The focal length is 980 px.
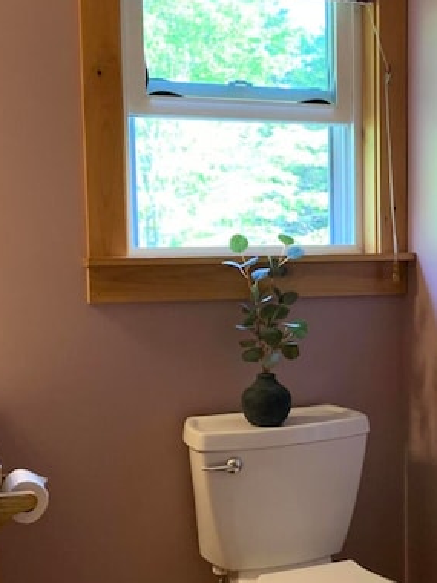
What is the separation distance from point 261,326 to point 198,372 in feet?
0.75

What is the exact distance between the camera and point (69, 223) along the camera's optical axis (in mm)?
2424

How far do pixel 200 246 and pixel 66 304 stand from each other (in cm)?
38

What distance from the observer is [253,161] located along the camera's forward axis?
262 cm

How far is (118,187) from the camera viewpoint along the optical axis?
244 centimetres

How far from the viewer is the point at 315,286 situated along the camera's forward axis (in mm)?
2580

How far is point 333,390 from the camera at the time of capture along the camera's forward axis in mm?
2644

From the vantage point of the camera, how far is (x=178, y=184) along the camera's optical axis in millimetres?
2572

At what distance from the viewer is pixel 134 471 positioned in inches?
98.2

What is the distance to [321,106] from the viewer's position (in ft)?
8.67

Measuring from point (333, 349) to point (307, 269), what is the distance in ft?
0.78

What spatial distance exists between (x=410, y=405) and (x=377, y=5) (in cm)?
108

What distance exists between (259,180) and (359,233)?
0.31 metres

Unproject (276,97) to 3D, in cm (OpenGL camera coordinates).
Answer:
(16, 51, -260)

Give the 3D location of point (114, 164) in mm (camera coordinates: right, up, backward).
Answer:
(-249, 305, -2432)

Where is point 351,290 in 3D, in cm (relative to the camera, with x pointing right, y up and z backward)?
(36, 0, -262)

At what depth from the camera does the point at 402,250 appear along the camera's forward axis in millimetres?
2645

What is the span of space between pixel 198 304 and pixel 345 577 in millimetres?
773
